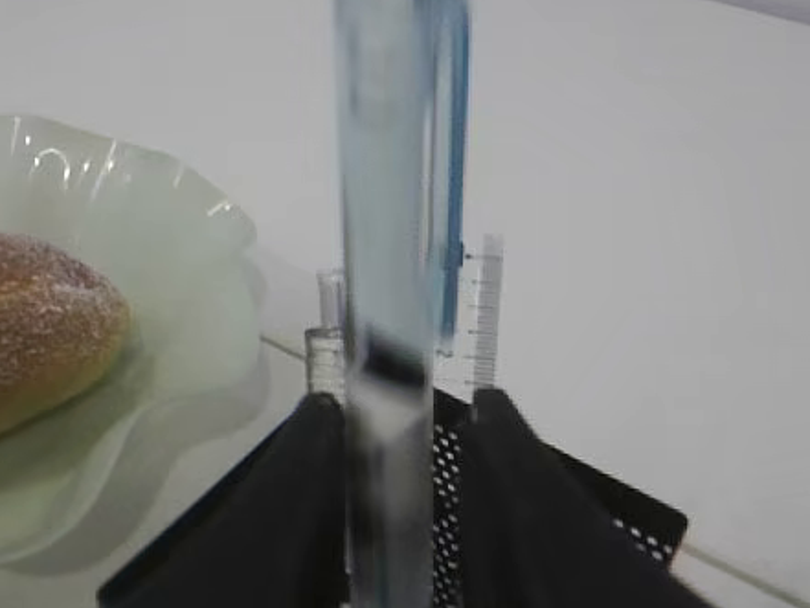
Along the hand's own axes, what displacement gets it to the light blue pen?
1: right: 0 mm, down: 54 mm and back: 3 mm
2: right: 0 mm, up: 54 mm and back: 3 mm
2

